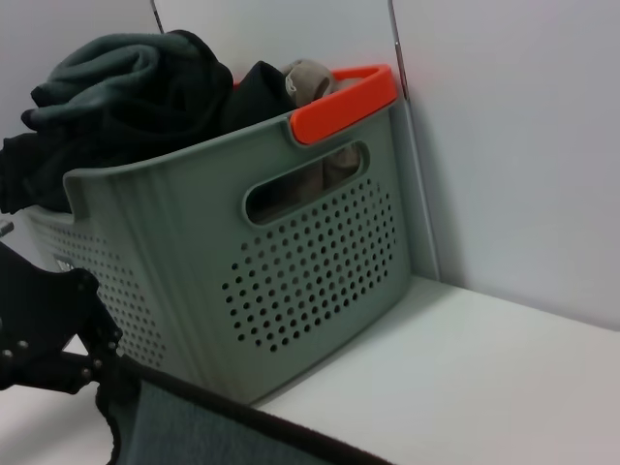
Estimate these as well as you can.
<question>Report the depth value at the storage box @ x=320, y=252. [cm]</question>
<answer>around 46.4 cm</answer>
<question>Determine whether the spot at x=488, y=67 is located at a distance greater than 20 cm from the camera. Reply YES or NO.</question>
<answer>YES</answer>
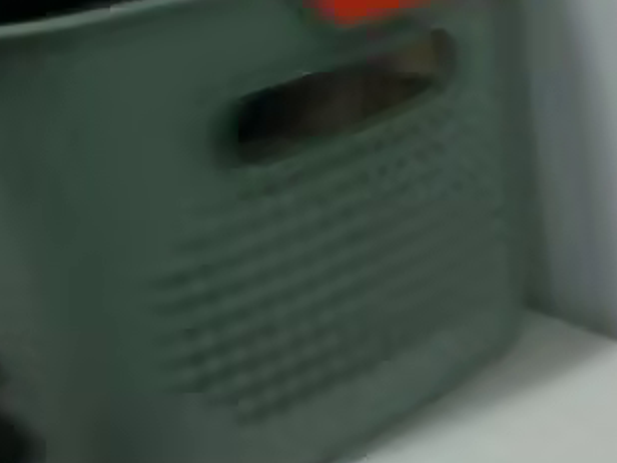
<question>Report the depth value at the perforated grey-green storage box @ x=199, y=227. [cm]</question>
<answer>around 43.6 cm</answer>
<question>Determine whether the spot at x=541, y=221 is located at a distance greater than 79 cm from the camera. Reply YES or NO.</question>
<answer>NO</answer>
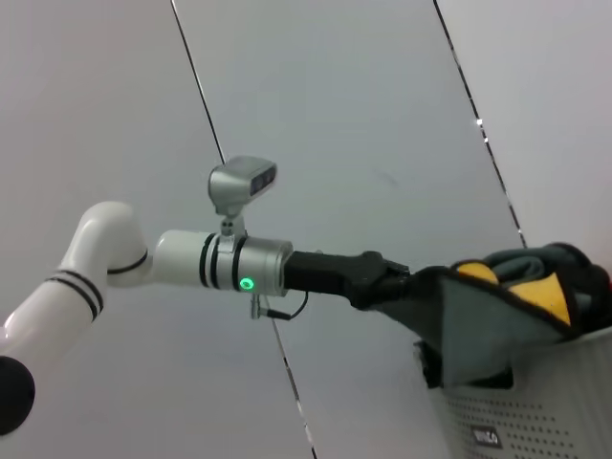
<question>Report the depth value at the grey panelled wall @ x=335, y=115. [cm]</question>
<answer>around 83.0 cm</answer>
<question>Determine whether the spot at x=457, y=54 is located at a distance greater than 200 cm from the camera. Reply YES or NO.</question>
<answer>NO</answer>
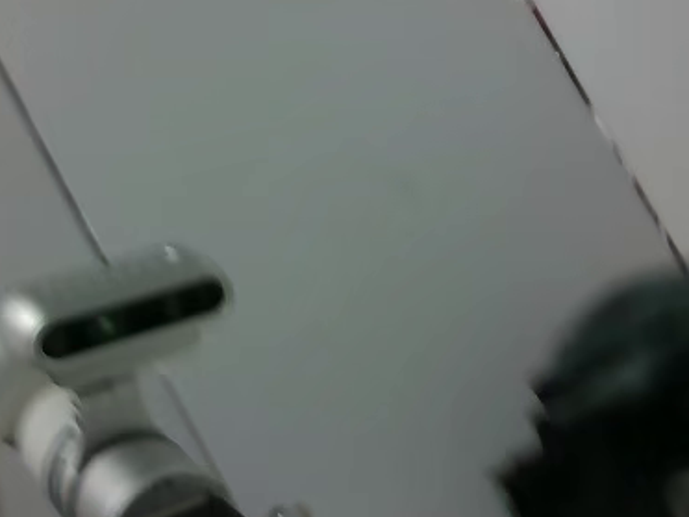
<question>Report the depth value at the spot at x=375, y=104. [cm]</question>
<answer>around 84.0 cm</answer>
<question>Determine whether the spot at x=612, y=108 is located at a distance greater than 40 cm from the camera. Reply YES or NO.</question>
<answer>YES</answer>
